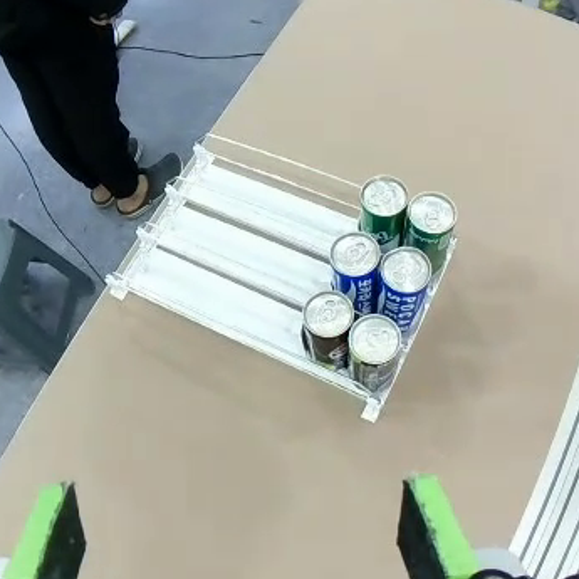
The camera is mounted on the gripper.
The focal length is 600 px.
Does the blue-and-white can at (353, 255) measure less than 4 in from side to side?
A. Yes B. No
A
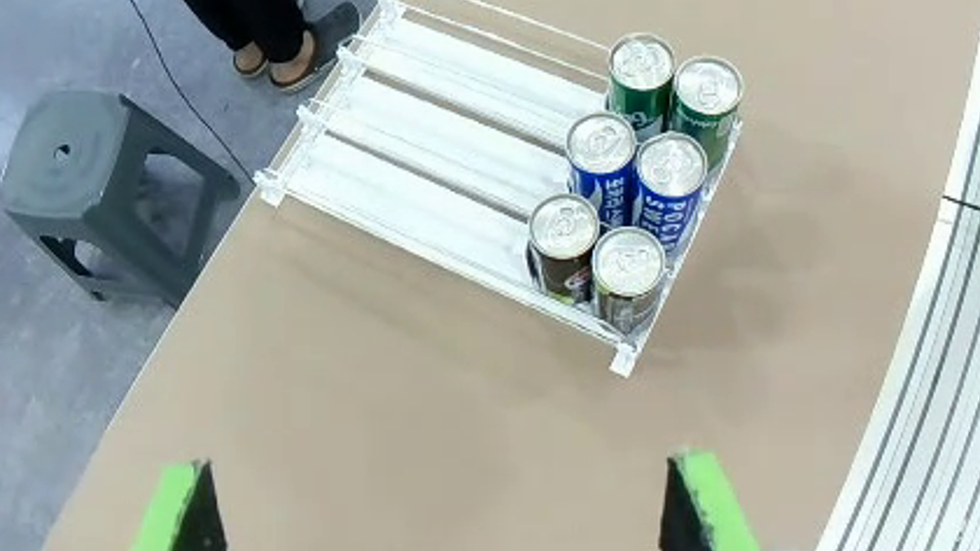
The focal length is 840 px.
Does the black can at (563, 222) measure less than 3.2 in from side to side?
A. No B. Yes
B
